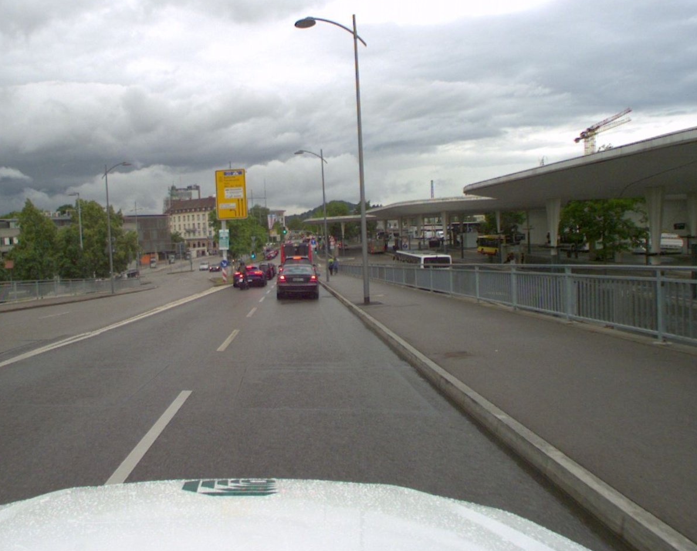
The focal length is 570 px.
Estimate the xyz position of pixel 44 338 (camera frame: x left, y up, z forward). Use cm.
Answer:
(624, -130, 1065)

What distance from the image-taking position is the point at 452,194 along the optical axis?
51.5 meters

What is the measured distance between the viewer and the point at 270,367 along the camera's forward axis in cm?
818

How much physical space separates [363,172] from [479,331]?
8.42m

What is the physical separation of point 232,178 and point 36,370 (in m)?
36.2

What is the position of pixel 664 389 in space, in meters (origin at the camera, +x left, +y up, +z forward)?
(-2.77, -1.03, 6.06)

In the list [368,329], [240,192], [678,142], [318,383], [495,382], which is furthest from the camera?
[240,192]

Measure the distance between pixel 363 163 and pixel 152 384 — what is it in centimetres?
1220

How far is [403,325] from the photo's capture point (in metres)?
12.0

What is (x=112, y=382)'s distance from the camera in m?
6.64

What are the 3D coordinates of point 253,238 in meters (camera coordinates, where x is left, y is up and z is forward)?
(12.78, 4.67, 72.91)

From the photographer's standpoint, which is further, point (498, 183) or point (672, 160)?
point (498, 183)

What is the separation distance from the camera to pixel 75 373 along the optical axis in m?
7.18

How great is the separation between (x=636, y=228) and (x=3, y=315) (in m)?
45.9

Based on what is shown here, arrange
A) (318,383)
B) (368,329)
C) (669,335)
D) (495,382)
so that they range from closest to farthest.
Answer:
1. (495,382)
2. (318,383)
3. (669,335)
4. (368,329)

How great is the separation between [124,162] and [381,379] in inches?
1291

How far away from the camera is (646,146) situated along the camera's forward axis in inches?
701

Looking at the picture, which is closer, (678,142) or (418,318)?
(418,318)

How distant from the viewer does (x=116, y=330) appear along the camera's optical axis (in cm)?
1190

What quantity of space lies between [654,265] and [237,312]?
10750 millimetres

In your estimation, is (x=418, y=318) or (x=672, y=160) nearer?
(x=418, y=318)

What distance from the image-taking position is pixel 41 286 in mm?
27822

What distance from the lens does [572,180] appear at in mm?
25477
